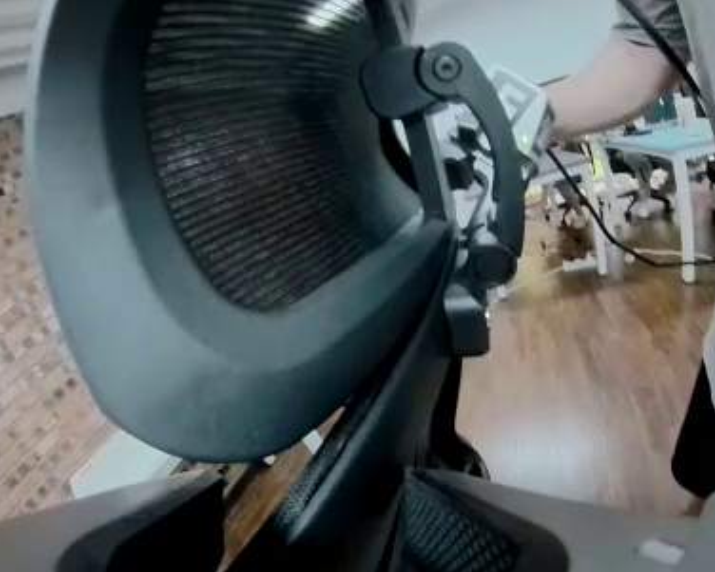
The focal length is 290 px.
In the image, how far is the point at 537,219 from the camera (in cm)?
285.4

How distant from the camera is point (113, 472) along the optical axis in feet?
1.969

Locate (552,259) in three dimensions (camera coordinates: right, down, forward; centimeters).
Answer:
(151.8, -24.3, 208.1)

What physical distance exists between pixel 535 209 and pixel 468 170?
3.081 m

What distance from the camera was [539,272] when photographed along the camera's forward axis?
200.0cm

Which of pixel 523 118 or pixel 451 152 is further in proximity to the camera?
pixel 451 152

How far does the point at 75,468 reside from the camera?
651mm

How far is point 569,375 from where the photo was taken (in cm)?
111.6

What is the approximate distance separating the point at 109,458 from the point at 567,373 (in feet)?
6.288

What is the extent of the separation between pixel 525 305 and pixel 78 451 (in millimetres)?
2459

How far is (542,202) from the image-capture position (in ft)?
8.357

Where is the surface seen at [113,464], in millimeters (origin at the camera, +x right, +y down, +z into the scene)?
(-819, 584, 640)

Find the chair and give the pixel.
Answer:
[265,152]

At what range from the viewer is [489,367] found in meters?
1.402

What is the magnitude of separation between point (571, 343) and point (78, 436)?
226.7 centimetres

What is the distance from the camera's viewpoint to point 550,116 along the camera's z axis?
279 millimetres
